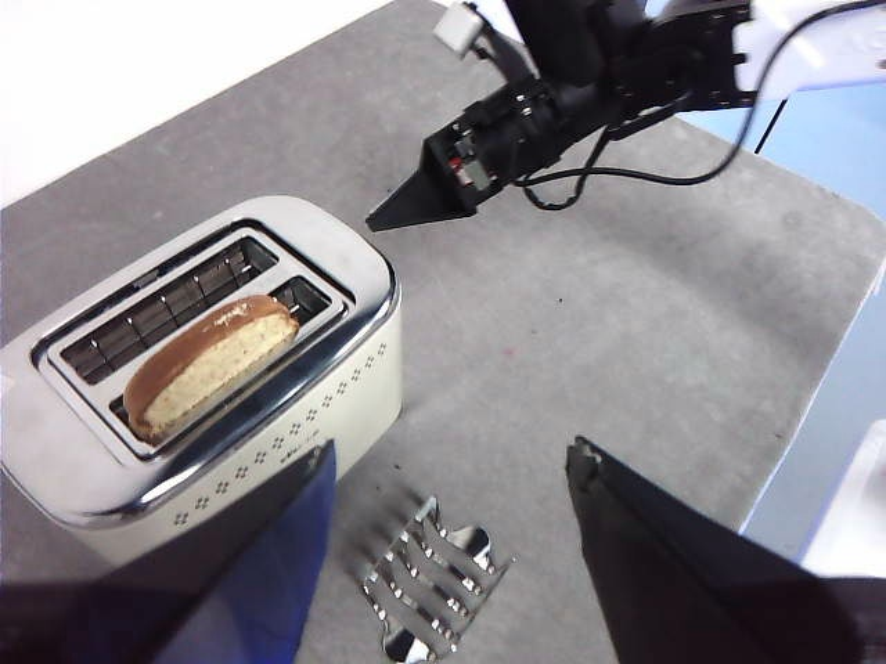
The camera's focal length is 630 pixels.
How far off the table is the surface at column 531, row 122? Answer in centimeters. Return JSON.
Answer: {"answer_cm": 26.1}
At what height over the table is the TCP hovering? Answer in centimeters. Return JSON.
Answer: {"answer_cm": 38.5}
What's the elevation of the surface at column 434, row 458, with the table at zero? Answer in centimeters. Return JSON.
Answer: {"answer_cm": 0.0}
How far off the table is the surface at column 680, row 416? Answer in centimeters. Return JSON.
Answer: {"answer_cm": 0.0}
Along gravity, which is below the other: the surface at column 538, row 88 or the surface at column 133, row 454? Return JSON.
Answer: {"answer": "surface at column 133, row 454"}
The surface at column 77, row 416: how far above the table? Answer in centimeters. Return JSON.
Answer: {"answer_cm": 17.8}
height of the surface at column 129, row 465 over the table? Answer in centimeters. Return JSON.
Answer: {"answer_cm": 17.8}
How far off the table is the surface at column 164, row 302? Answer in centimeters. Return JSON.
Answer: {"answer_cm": 16.2}
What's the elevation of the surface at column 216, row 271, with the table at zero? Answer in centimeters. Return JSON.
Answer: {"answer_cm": 16.0}
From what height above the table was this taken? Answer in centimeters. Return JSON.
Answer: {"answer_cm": 50.8}
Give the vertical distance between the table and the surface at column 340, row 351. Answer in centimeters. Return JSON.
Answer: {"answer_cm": 17.6}
